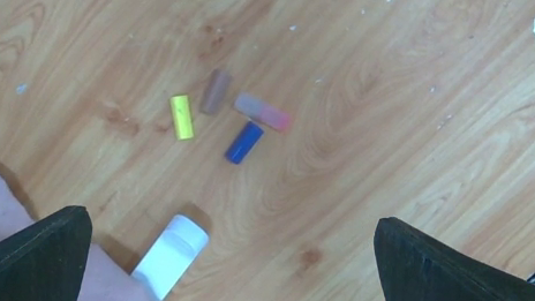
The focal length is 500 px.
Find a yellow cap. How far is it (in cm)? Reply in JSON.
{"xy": [180, 117], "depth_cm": 34.9}
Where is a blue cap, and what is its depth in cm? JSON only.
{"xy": [243, 142], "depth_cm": 34.7}
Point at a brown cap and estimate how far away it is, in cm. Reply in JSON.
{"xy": [215, 91], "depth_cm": 34.3}
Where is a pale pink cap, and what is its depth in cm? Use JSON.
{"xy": [264, 110], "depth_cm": 34.2}
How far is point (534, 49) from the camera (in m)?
0.32
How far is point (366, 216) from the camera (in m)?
0.35
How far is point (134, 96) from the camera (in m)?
0.36
